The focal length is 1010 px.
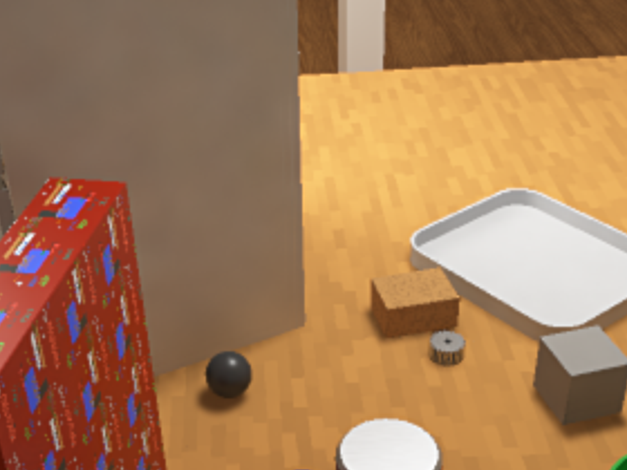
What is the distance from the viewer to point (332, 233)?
3.767 ft

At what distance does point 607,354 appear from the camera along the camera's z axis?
87.0cm

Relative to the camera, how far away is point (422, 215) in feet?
3.86

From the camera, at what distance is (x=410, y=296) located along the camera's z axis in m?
0.98

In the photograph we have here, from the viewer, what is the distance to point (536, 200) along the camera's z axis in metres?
1.18

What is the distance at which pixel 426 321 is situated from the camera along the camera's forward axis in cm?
98.3

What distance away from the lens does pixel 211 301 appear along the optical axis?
92.9 cm

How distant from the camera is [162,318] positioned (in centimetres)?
91.0

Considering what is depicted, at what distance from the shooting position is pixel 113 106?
0.79m
